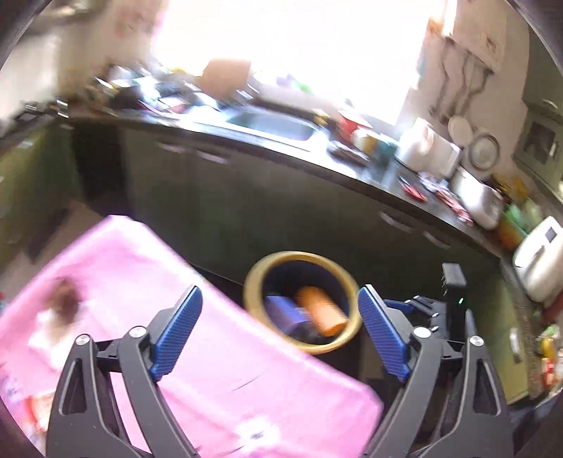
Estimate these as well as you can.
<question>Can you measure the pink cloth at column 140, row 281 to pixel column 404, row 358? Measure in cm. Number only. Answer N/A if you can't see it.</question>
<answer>34.5</answer>
